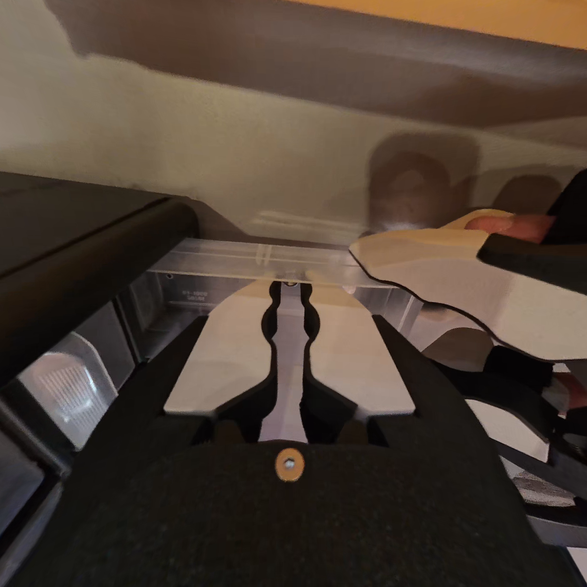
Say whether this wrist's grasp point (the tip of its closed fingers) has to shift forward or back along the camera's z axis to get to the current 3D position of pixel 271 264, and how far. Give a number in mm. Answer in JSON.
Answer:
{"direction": "back", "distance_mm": 24}

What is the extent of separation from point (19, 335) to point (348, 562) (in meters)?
0.081

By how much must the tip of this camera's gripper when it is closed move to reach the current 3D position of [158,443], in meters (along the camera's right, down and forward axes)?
(-0.030, 0.044, -0.087)

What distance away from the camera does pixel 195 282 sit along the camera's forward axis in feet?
0.503

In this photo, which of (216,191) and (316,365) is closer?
(316,365)

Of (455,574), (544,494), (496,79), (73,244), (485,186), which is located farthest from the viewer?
(544,494)

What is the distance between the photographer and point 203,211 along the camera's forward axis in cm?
14.6

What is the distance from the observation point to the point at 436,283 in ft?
0.297

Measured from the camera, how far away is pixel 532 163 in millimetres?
116

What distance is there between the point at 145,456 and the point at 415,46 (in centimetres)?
16.4

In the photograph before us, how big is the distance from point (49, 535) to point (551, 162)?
8.17 inches

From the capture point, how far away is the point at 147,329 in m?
0.132

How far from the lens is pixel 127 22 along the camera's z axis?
0.339ft

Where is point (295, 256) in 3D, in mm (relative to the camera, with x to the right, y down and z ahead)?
(1, -19, 125)

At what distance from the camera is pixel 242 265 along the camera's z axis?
4.59 inches

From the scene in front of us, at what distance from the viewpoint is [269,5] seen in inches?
3.80

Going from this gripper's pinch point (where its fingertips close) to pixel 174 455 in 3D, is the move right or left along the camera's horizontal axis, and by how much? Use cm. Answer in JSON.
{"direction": "left", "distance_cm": 2.3}

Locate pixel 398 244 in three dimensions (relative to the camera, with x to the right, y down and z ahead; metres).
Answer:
(0.042, -0.020, 0.099)

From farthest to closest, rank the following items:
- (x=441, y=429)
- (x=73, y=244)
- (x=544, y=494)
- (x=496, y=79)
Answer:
(x=544, y=494)
(x=496, y=79)
(x=73, y=244)
(x=441, y=429)

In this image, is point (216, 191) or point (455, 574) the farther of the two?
point (216, 191)

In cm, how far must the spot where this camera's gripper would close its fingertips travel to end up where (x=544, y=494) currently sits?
48.3

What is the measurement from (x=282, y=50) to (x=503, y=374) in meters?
0.178

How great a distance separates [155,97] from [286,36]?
0.216ft

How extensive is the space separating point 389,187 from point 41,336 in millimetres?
148

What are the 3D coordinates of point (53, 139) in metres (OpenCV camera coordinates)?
(-0.129, -0.082, 0.132)

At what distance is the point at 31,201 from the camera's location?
104 millimetres

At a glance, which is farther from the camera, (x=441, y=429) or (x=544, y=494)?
(x=544, y=494)
